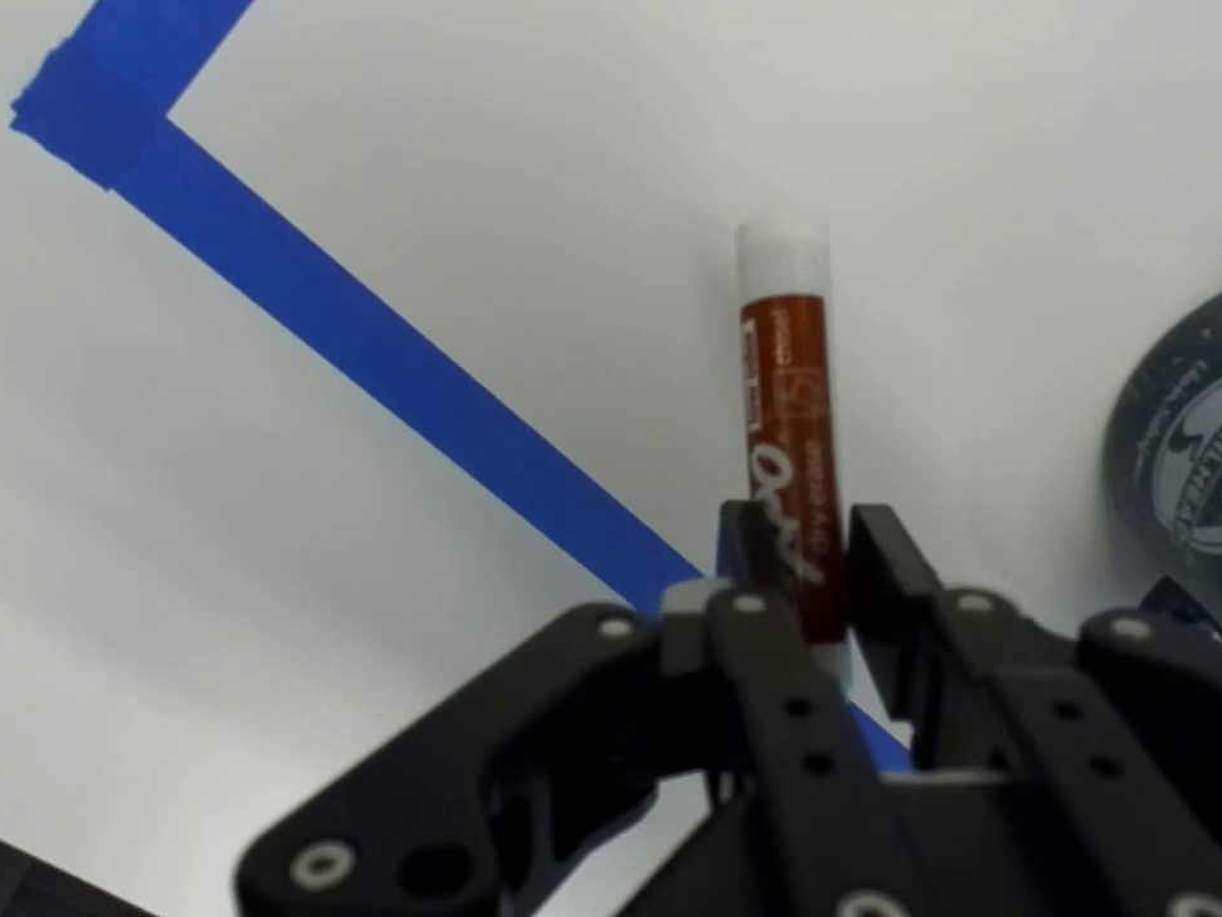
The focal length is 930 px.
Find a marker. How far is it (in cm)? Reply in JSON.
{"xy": [782, 246], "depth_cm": 16.7}
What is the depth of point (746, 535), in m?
0.15
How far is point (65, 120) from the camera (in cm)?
21.1
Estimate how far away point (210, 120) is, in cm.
21.2
